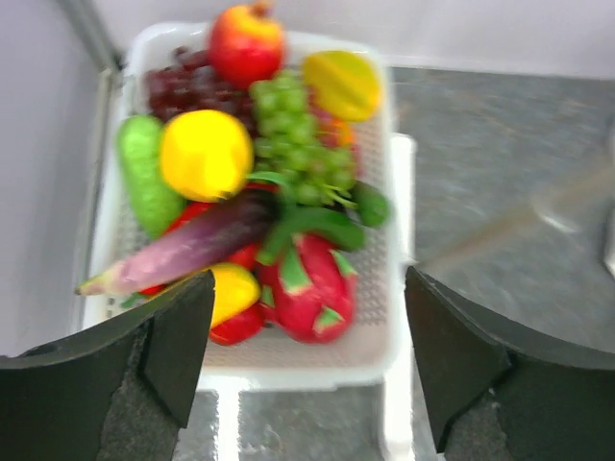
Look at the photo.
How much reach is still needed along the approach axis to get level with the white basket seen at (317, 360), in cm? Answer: roughly 4.5 cm
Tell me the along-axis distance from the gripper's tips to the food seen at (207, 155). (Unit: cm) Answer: roughly 13.2 cm
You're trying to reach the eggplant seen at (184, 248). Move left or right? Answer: left
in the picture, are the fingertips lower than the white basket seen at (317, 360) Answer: no
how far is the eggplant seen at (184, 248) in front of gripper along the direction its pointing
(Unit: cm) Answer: roughly 9.7 cm
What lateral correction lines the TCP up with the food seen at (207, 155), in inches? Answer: left by 2.9 in
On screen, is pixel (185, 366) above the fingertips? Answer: no
